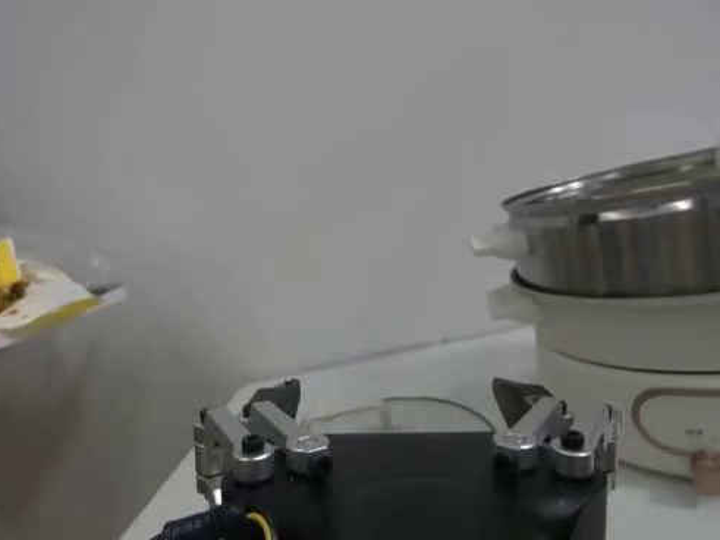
Point (x=462, y=420) is how far from the camera? Answer in a sentence.
Answer: From the lens, point (x=462, y=420) is about 51.5 cm away.
Please tell me whether point (x=550, y=286) or point (x=329, y=389) is farther from the camera. Answer in a sentence.
Answer: Of point (x=550, y=286) and point (x=329, y=389), the one farther from the camera is point (x=329, y=389).
Checking: how far is point (x=641, y=462) from point (x=81, y=147)? Answer in a sentence.
Answer: In the real scene, point (x=641, y=462) and point (x=81, y=147) are separated by 84.5 cm, point to point.
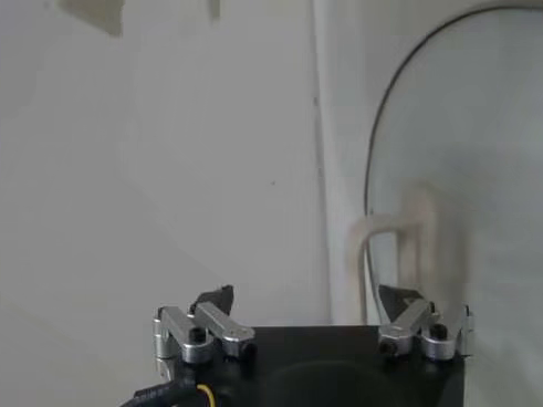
Point (x=119, y=144) is how far from the camera? Answer in a sentence.
Answer: From the lens, point (x=119, y=144) is about 47.7 cm away.
Checking: how far is point (x=4, y=361) from point (x=29, y=311)? Answer in a sentence.
Answer: In the real scene, point (x=4, y=361) and point (x=29, y=311) are separated by 8.5 cm, point to point.
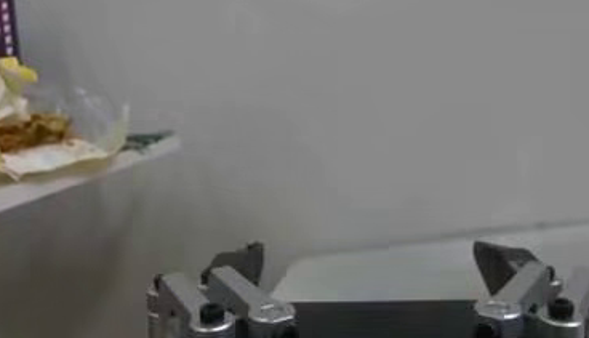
Point (x=303, y=108) is how far from the camera? Answer in a sentence.
Answer: From the lens, point (x=303, y=108) is about 74.2 cm away.
Checking: how far is point (x=469, y=132) from point (x=397, y=93)? Answer in a sentence.
Answer: In the real scene, point (x=469, y=132) and point (x=397, y=93) are separated by 10.8 cm, point to point.
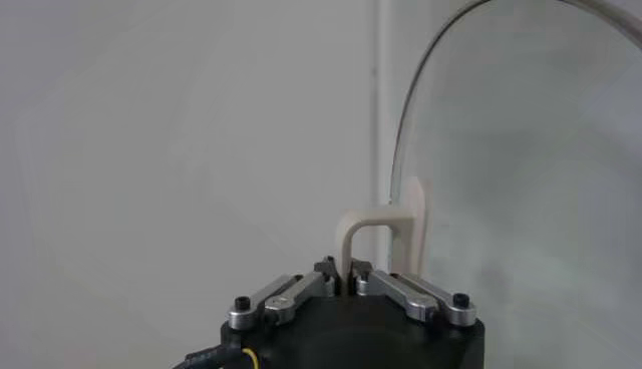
Point (x=316, y=100) is how far from the camera? Answer in a sentence.
Answer: From the lens, point (x=316, y=100) is about 47.6 cm away.
Checking: how far is point (x=316, y=100) from point (x=89, y=66)? Answer in a sentence.
Answer: In the real scene, point (x=316, y=100) and point (x=89, y=66) are separated by 29.8 cm, point to point.
